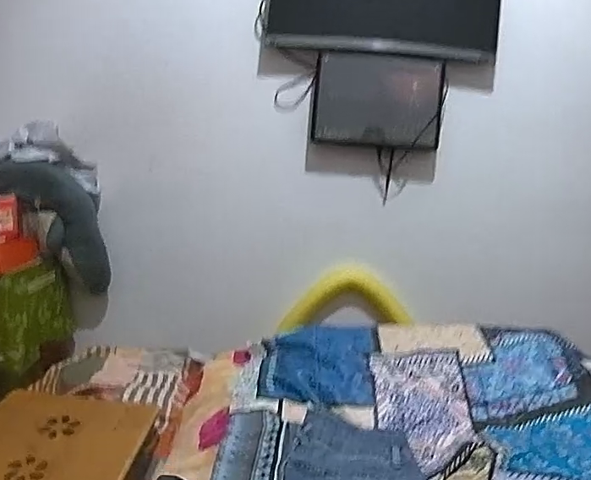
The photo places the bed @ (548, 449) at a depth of 58.9 centimeters.
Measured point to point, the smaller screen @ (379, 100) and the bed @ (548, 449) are 121.7 centimeters apart.
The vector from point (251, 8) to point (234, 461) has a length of 144.5 centimeters.
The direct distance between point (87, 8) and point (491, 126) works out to 150.0 centimeters.
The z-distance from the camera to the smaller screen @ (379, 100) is 157.3 centimeters.
